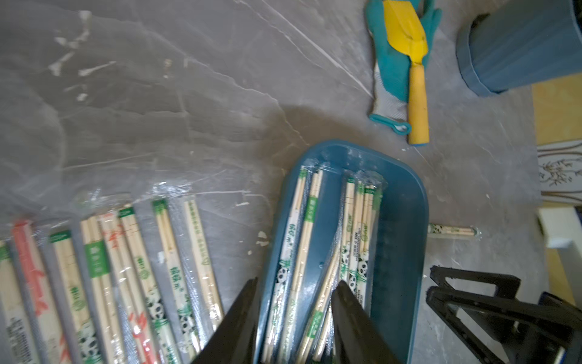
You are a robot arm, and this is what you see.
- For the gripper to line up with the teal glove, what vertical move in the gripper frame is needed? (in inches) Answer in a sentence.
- According to the wrist camera, the teal glove sits relative to the claw's center line at 3.7 inches up.
